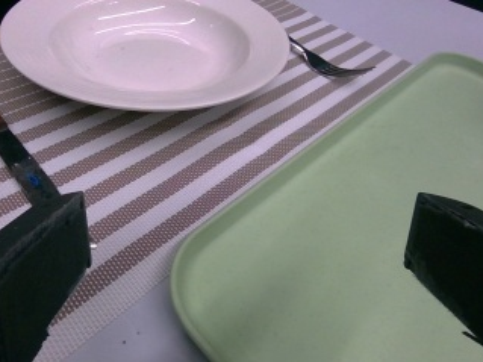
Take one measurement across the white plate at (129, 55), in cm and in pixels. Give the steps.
Physical span ≈ 18.8 cm
Edges: (6, 55), (286, 55)
Span in pixels = 286 − 6 = 280 px
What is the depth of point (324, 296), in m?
0.159
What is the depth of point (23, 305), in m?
0.060
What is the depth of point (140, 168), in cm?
20.2
